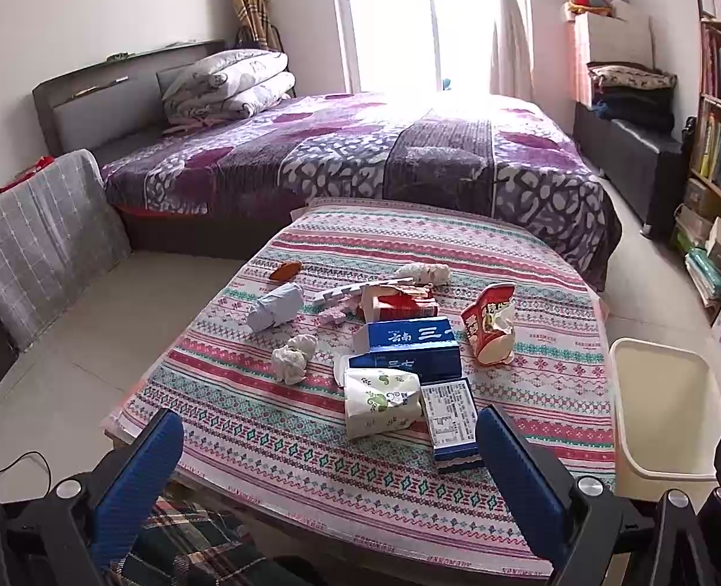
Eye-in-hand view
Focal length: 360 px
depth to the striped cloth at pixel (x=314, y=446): 36.0 cm.
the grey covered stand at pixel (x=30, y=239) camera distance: 87.2 cm.
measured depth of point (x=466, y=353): 44.8 cm.
